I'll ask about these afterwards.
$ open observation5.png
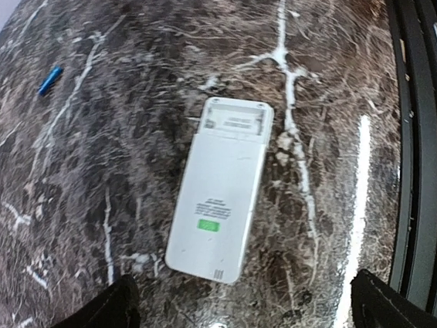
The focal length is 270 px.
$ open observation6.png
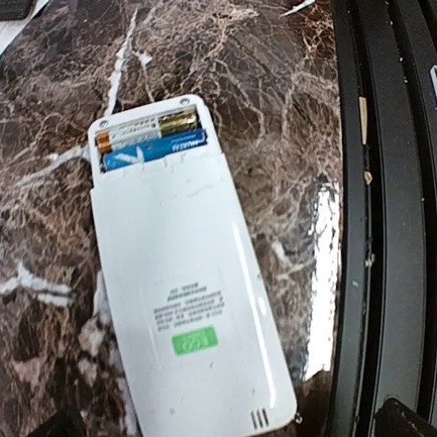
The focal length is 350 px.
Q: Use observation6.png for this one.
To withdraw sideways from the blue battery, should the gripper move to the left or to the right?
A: right
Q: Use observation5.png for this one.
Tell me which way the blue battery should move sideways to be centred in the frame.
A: right
